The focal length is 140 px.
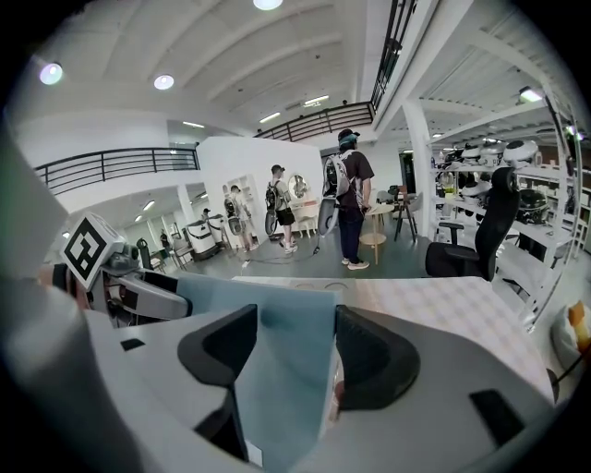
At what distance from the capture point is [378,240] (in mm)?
1763

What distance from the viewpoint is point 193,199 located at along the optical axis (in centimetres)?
633.0

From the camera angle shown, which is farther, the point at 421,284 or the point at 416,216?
the point at 416,216

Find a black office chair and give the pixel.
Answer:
(493, 224)

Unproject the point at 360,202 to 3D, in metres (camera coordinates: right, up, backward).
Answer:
(0.682, 0.381, -1.422)

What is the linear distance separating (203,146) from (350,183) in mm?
4954

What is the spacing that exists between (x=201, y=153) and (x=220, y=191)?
158.4 cm

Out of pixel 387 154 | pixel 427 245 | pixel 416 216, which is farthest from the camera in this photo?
pixel 387 154

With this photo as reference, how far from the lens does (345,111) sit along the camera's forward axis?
3481 mm

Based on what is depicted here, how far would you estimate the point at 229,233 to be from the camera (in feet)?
12.517

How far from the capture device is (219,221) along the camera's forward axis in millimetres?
4010

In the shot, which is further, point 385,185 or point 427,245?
point 385,185

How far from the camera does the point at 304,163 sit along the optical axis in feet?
10.047

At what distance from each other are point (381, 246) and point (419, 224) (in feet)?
2.907

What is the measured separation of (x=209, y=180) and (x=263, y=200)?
218.5 cm

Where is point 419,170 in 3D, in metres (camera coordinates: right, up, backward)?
(2.000, 1.107, -1.728)

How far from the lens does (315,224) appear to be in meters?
3.456

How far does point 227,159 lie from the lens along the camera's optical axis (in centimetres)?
350.6
